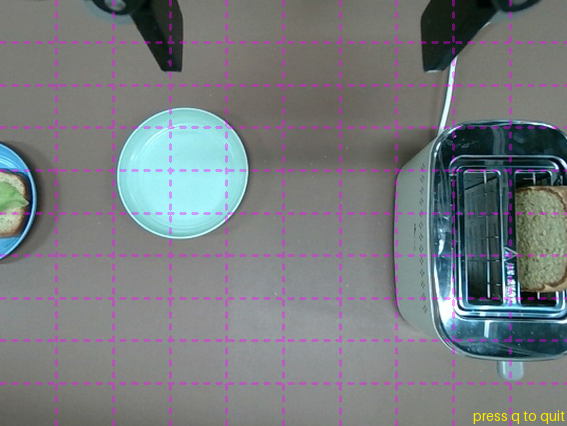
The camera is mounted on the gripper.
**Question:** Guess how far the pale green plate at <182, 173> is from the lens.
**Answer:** ~62 centimeters

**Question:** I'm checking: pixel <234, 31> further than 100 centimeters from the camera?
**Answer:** nope

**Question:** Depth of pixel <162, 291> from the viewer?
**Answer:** ~61 centimeters

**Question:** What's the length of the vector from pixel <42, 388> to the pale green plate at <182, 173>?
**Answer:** ~39 centimeters

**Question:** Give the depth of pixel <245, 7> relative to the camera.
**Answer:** ~65 centimeters

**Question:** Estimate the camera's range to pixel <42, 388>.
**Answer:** ~60 centimeters

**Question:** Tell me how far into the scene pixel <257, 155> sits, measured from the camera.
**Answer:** ~62 centimeters

